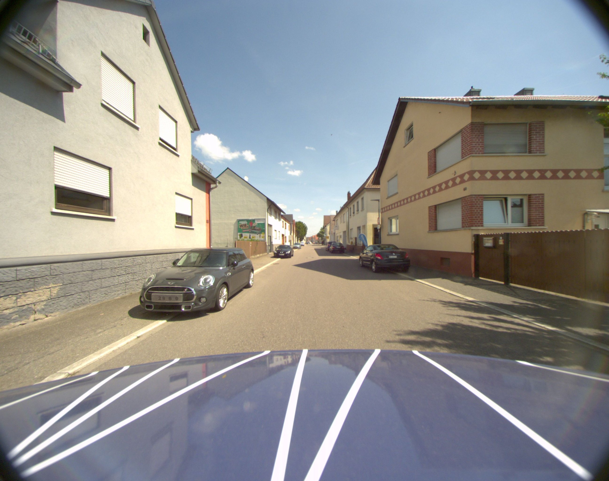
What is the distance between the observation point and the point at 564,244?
209 inches

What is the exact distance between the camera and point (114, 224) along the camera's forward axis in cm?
578

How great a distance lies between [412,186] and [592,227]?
7070mm

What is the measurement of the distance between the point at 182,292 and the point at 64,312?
2.66 metres

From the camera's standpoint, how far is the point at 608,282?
4.53 m

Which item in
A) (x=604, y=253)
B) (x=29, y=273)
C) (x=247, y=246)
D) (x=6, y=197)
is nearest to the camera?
(x=6, y=197)

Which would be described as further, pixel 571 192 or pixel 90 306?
pixel 571 192

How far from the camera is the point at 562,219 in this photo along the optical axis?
323 inches

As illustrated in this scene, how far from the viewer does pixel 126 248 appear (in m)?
6.19

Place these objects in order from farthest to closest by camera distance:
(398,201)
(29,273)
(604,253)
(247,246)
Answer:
(247,246)
(398,201)
(604,253)
(29,273)

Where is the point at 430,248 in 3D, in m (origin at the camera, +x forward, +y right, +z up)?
(10.91, 6.36, -0.31)

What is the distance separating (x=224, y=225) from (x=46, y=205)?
24248mm

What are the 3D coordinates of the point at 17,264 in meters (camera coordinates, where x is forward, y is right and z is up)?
(3.86, -5.20, -0.39)

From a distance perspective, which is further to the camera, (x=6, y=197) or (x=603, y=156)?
(x=603, y=156)

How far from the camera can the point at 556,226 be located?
8233 millimetres

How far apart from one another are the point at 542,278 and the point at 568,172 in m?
5.74

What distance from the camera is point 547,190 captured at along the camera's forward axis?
8.20m

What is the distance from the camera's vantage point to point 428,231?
11.1m

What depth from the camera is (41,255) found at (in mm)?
4208

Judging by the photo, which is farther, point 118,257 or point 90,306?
point 118,257

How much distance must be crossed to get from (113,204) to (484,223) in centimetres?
1265

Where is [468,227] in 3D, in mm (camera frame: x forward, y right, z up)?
(8413, 6399, 593)

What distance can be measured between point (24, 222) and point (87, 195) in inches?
54.9
